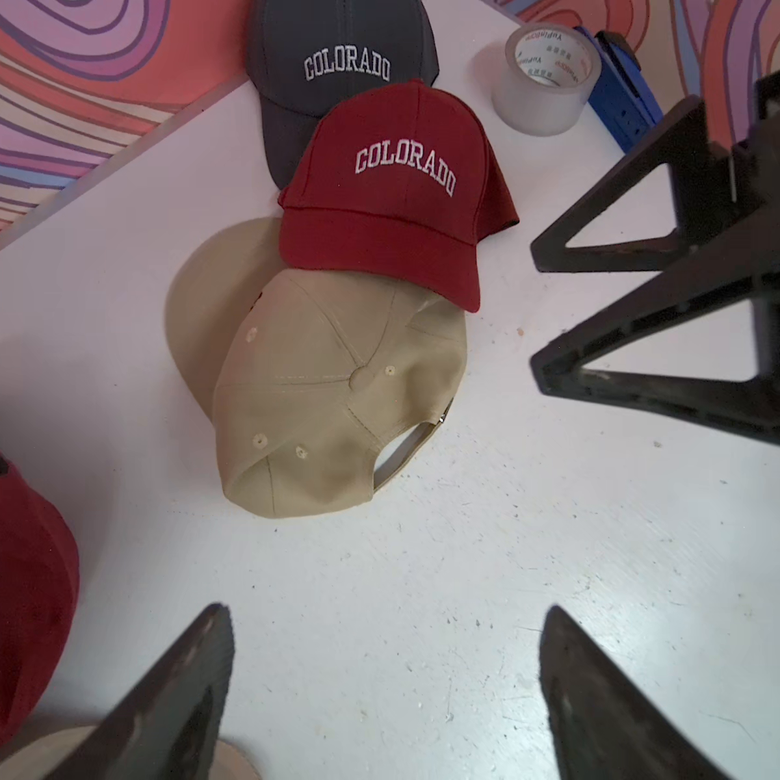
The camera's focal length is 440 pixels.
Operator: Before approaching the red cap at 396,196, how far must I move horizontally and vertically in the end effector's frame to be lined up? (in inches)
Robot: Go 0.5 in right and 2.3 in up.
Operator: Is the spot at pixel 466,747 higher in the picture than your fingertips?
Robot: No.
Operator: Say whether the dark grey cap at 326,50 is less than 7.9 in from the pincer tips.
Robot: no
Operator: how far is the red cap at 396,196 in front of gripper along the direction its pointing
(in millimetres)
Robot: About 284 mm along the axis.
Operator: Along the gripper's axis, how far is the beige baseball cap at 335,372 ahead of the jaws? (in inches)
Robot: Approximately 6.7 in.
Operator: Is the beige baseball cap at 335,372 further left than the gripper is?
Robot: yes
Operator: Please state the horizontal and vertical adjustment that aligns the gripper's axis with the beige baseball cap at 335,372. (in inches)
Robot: You'd move 1.0 in left and 0.9 in down.
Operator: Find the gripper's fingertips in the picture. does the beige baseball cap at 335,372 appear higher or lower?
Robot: The beige baseball cap at 335,372 is higher in the picture.
